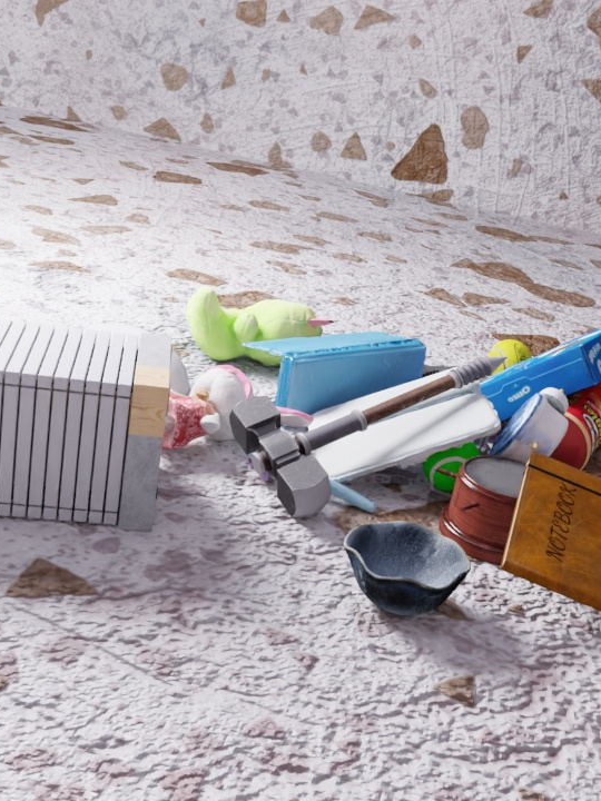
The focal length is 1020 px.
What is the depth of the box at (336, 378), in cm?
131.2
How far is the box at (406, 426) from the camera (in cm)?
115.6
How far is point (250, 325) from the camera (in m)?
1.352
